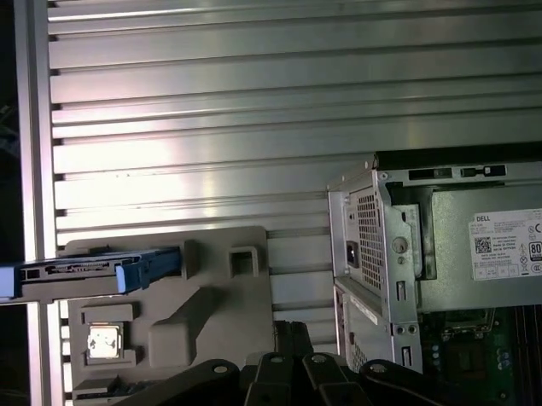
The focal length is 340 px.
What's the camera's distance to the disk located at <92, 272> (metres)? Format: JSON
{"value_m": 0.213}
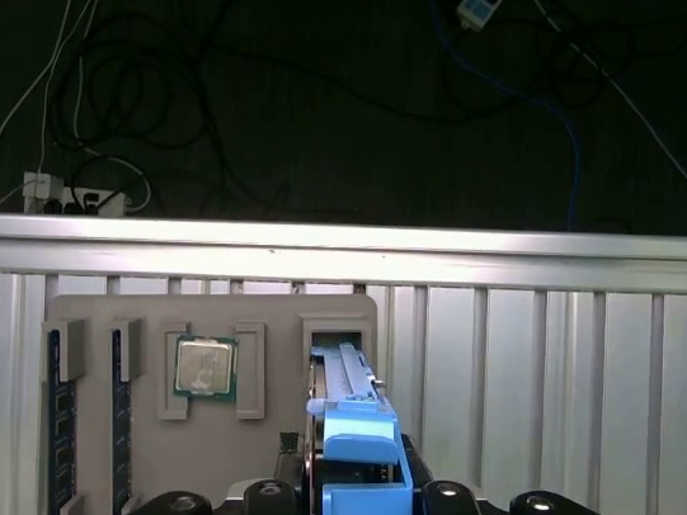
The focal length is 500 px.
What's the camera's distance to the disk located at <352, 424> (metres)? Format: JSON
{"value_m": 0.135}
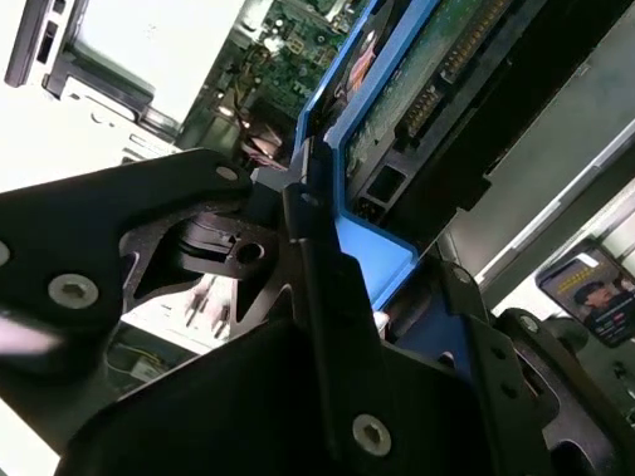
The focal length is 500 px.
What's the camera's distance to the disk located at <436, 92> (metres)? Format: JSON
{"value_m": 0.117}
